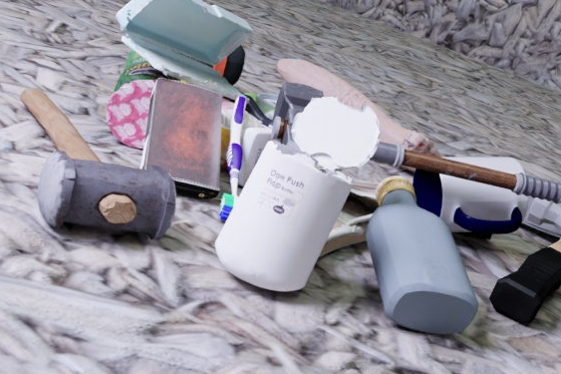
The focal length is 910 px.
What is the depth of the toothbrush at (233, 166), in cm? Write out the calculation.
Edge pixels: (242, 95), (227, 219)
True size parallel to the image plane ≈ 11.8 cm
Apparent size = √((242 - 227)² + (219 - 95)²) = 125 px
Distance from the camera = focal length × true size / apparent size = 910 × 11.8 / 125 = 85.9 cm
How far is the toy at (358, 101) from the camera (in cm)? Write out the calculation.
Edge pixels: (280, 59), (434, 153)
True size parallel to the image plane ≈ 24.2 cm
Apparent size = √((434 - 280)² + (153 - 59)²) = 180 px
Distance from the camera = focal length × true size / apparent size = 910 × 24.2 / 180 = 122.3 cm
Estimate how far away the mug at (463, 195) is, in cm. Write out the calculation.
Edge pixels: (416, 200), (529, 200)
True size parallel to the image plane ≈ 11.7 cm
Apparent size = 529 - 416 = 113 px
Distance from the camera = focal length × true size / apparent size = 910 × 11.7 / 113 = 94.2 cm
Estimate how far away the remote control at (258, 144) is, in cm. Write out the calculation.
Edge pixels: (242, 153), (300, 153)
True size parallel to the image plane ≈ 5.9 cm
Apparent size = 300 - 242 = 58 px
Distance from the camera = focal length × true size / apparent size = 910 × 5.9 / 58 = 92.6 cm
